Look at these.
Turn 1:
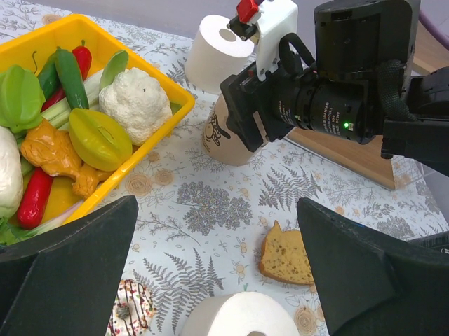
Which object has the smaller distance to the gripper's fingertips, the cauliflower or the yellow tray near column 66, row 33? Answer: The cauliflower.
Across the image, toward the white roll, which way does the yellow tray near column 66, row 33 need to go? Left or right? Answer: Right.
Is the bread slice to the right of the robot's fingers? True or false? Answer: True.
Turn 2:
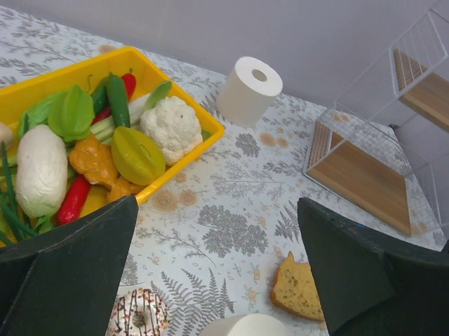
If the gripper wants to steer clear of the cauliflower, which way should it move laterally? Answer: Right.
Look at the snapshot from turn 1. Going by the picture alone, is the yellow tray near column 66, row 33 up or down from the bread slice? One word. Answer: Up.
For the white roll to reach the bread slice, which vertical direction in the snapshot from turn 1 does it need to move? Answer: Down.
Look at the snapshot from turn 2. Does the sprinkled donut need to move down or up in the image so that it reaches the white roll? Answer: Up.
